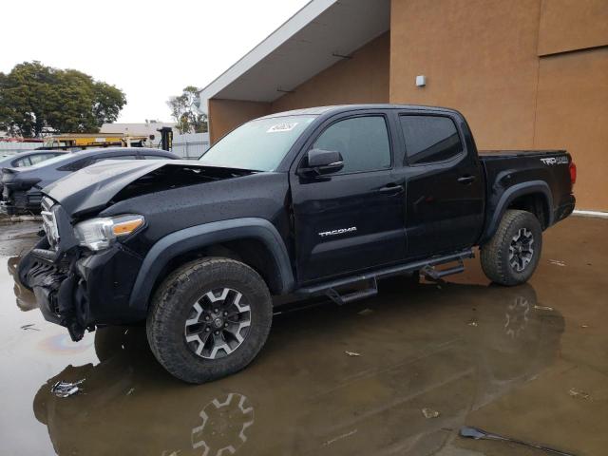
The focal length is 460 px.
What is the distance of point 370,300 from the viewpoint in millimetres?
4730

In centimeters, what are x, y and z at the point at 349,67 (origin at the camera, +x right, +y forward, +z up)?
(151, 1529, 534)

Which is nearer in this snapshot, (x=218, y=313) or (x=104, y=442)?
(x=104, y=442)

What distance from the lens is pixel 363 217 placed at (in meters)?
3.63

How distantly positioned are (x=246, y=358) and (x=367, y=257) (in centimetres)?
124

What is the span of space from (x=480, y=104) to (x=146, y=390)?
913 centimetres

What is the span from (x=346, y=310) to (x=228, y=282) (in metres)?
1.74

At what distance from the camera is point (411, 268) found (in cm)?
401

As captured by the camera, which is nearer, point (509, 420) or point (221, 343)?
point (509, 420)

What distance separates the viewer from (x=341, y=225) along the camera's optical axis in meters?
3.53

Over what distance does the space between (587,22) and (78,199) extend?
8958 mm

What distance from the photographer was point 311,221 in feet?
11.1

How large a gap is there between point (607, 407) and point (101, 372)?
3309 millimetres

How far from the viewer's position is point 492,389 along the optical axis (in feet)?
9.62

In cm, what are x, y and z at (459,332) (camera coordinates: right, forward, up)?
(131, 386, -88)

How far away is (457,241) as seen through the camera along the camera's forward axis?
172 inches

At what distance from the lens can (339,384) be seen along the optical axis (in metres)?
3.04

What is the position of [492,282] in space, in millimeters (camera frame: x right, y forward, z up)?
(2121, 5156, -615)

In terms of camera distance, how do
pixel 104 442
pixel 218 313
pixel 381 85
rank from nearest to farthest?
pixel 104 442, pixel 218 313, pixel 381 85

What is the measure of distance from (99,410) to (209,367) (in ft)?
2.30

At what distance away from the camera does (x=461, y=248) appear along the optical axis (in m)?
4.48

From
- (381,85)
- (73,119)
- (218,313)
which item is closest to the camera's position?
(218,313)

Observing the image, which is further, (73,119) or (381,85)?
(73,119)
